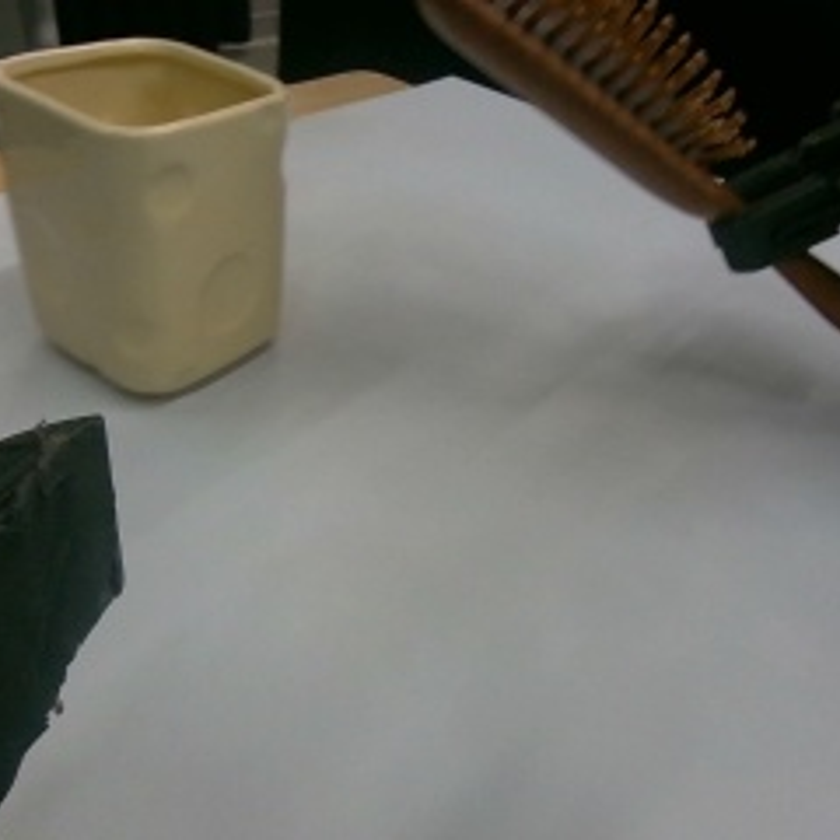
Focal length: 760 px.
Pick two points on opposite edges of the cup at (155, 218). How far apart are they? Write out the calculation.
Real size ≈ 9.7 cm
Edge pixels: (12, 218), (281, 218)
Size in pixels = 281 − 12 = 269 px
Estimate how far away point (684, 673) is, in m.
0.24
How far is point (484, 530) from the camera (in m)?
0.28
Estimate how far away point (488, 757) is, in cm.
21.4
